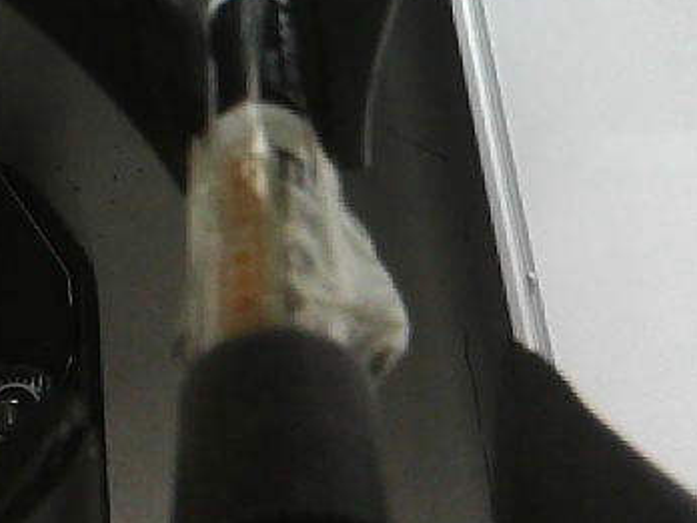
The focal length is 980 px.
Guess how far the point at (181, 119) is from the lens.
13.4 centimetres
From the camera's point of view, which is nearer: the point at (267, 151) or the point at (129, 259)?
the point at (267, 151)
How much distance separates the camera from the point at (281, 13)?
14.4 centimetres
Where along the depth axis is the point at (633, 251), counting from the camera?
38.9 centimetres
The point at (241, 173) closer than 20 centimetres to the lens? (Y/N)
Y
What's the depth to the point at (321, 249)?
11.0 centimetres
